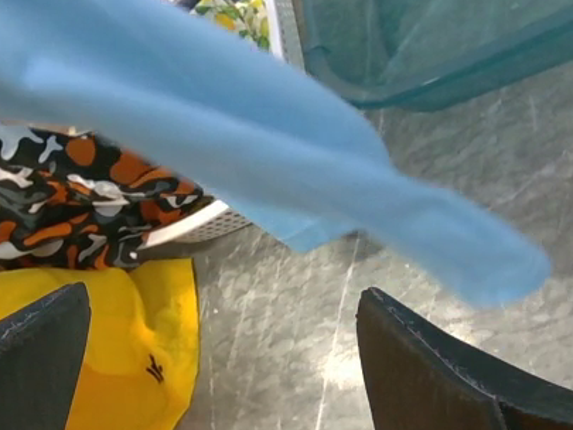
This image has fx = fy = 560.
Query: depth check: the spot at pixel column 89, row 152 vs the spot at pixel column 92, row 252, which is farther
(A) the spot at pixel column 89, row 152
(B) the spot at pixel column 92, row 252
Result: (B) the spot at pixel column 92, row 252
Query: depth check: the spot at pixel column 420, row 362 vs the spot at pixel column 306, row 403, which is farther
(A) the spot at pixel column 306, row 403
(B) the spot at pixel column 420, row 362
Result: (A) the spot at pixel column 306, row 403
Query: depth check: the spot at pixel column 477, row 374 vs the spot at pixel column 38, row 174, which is farther
(A) the spot at pixel column 477, row 374
(B) the spot at pixel column 38, row 174
Result: (B) the spot at pixel column 38, row 174
Query: What distance separates the spot at pixel column 34, row 385 from the camera?
(A) 10.6 cm
(B) 7.4 cm
Result: (A) 10.6 cm
Query: What's the as-the-crow-flies distance from the spot at pixel column 420, row 362 to the spot at pixel column 92, row 252?
(A) 6.1 cm
(B) 12.2 cm
(C) 47.8 cm
(D) 24.1 cm
Result: (C) 47.8 cm
Query: how far is the spot at pixel column 477, row 374 from the spot at pixel column 306, row 403 in real life
(A) 39.2 cm
(B) 25.0 cm
Result: (A) 39.2 cm
